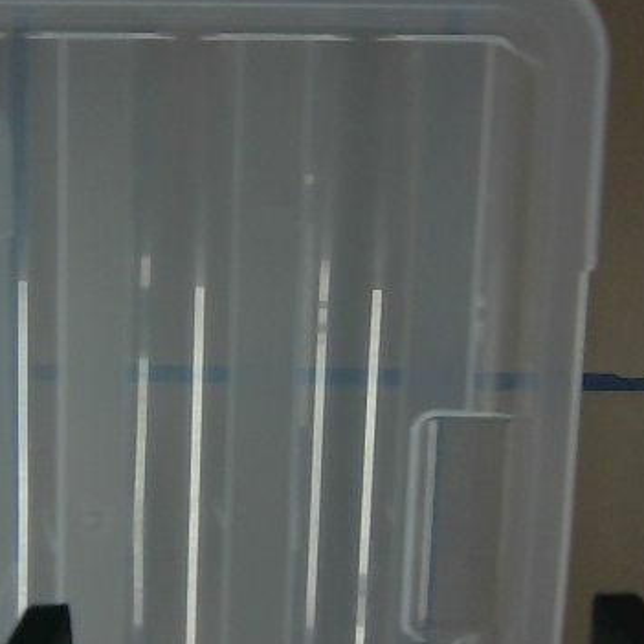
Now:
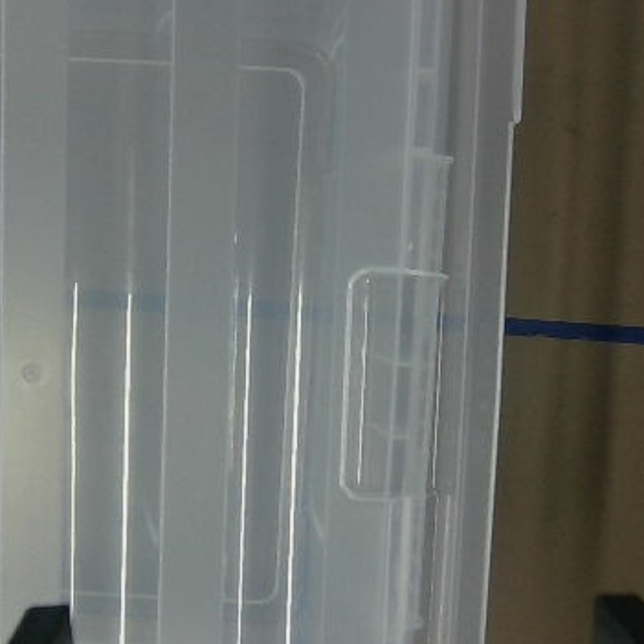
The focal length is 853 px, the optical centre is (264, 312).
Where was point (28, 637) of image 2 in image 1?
on the gripper
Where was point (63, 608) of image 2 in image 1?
on the gripper
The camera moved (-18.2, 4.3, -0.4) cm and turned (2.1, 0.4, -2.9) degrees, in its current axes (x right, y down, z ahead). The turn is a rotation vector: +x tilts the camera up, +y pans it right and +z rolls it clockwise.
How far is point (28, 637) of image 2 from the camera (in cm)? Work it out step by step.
Match in image 1: it moves with the camera, so can't triangulate
Depth ≈ 13.2 cm
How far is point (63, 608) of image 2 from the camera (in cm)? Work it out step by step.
Match in image 1: it moves with the camera, so can't triangulate
Depth ≈ 14.6 cm
